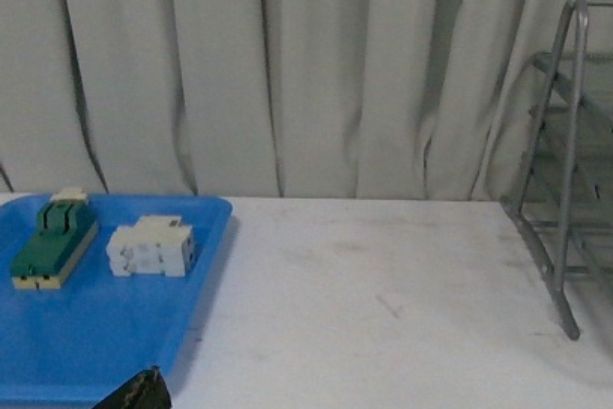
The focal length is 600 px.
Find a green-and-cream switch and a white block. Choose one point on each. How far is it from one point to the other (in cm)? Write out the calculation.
Green-and-cream switch: pixel (54, 242), depth ≈ 60.2 cm
White block: pixel (149, 248), depth ≈ 58.2 cm
Gap across the image ≈ 10.3 cm
Depth gap = 60.2 - 58.2 = 2.0 cm
Distance = sqrt(gap across the image^2 + depth gap^2) = sqrt(10.3^2 + 2.0^2) = 10.5 cm
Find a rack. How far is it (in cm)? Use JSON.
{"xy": [571, 167], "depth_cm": 52.5}
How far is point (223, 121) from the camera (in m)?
0.69
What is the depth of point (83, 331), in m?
0.52
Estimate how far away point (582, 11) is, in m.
0.50
